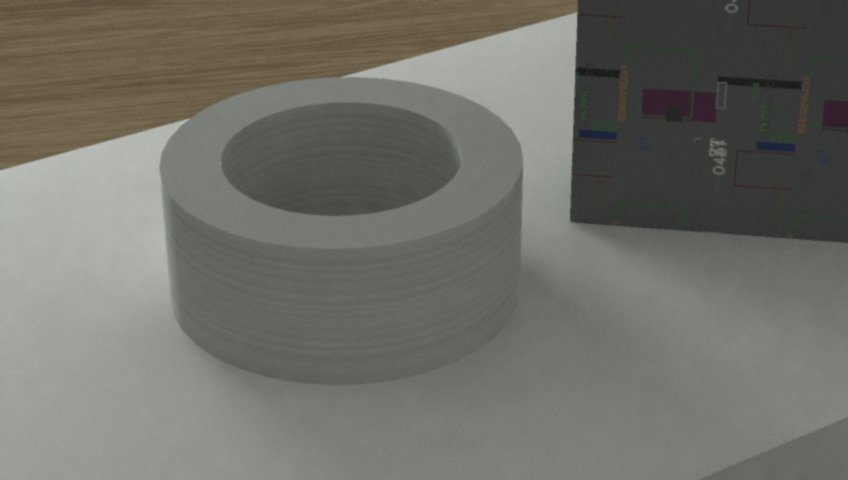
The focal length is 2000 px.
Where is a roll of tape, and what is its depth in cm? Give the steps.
Location: (343, 268)
Endpoints: (164, 231), (521, 231)
Apparent span = 521 - 164 = 357 px
Real span ~ 11.1 cm
Distance = focal length * real span / apparent span = 2000 * 11.1 / 357 = 62.2 cm
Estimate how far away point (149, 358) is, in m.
0.618
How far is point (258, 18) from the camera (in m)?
3.399
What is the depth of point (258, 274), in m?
0.590
